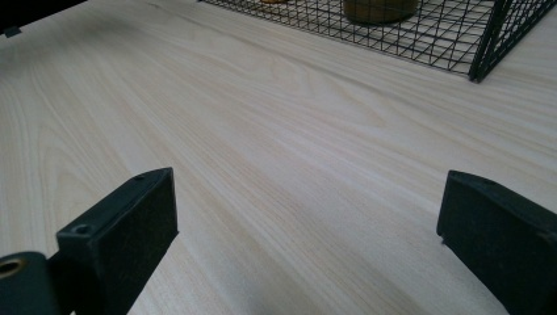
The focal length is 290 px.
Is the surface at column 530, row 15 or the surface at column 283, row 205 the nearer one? The surface at column 283, row 205, it seems.
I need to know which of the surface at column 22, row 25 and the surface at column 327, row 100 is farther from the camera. The surface at column 22, row 25 is further.
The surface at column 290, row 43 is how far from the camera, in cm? The camera is 26.7 centimeters from the surface at column 290, row 43.
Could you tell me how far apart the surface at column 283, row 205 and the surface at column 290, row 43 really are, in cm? Around 17.6 centimeters, point to point.
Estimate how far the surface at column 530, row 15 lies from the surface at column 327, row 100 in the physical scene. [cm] Somewhere around 17.8 centimeters.
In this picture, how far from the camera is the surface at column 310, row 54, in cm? The surface at column 310, row 54 sits about 24.9 centimeters away.
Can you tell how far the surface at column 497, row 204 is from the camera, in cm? I'd say 6.4 centimeters.
